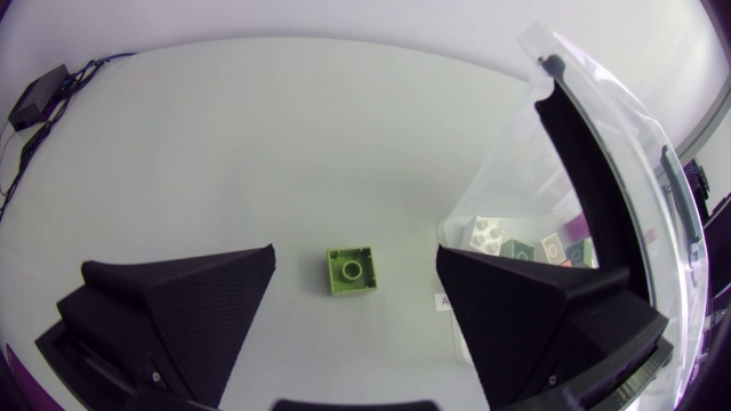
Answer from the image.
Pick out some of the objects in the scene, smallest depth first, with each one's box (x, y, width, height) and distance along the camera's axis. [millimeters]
1. green toy block: [327, 248, 50, 47]; 174 mm
2. green toy block: [500, 240, 36, 21]; 190 mm

